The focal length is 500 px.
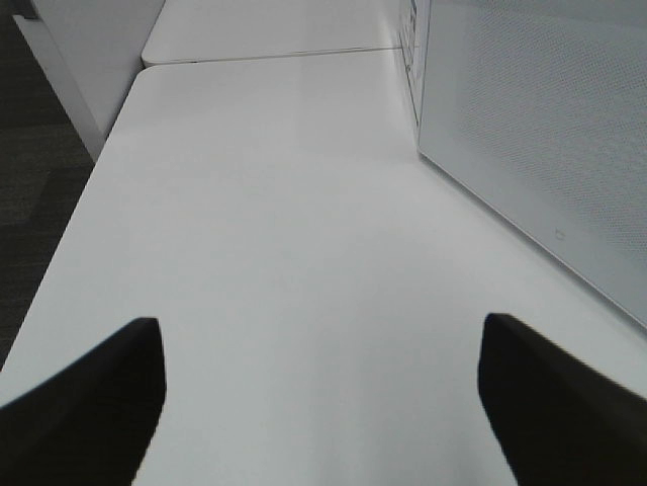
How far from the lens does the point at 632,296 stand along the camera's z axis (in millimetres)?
370

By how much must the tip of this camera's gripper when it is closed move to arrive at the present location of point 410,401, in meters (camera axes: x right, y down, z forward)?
(0.065, 0.098, 0.241)

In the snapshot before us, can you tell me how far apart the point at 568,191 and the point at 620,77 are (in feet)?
0.325

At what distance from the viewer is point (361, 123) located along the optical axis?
23.40 inches

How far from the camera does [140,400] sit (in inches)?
4.15

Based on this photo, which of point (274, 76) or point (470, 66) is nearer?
point (470, 66)

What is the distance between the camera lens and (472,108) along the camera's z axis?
0.429 meters

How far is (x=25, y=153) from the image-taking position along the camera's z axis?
70.00 inches

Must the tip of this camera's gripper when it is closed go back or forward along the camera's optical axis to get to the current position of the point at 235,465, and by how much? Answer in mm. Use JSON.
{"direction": "forward", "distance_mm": 221}

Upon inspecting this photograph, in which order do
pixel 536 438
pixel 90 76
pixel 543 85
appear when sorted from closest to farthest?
pixel 536 438 < pixel 543 85 < pixel 90 76

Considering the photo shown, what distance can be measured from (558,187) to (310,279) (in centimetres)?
21.4

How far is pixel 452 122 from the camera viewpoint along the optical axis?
18.16 inches

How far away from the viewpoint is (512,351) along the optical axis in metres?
0.103

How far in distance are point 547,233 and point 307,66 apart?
16.08 inches

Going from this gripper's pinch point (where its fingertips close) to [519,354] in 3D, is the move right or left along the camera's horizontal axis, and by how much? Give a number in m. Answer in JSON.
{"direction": "right", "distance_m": 0.039}

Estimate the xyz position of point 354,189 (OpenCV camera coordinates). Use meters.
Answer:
(0.034, -0.032, 0.518)

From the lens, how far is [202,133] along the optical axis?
23.79 inches

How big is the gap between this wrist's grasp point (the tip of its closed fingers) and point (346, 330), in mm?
291

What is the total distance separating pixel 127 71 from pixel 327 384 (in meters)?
0.529

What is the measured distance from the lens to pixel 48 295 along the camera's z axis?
1.490 ft

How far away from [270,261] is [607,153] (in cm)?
28.1

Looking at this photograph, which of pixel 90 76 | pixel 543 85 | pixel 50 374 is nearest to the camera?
pixel 543 85

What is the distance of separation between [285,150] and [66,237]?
0.244 meters

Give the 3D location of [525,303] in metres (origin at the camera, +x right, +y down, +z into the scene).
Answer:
(0.167, 0.067, 0.411)

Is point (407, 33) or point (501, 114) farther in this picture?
point (407, 33)

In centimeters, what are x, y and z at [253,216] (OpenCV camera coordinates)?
(-6.9, -0.5, 50.3)
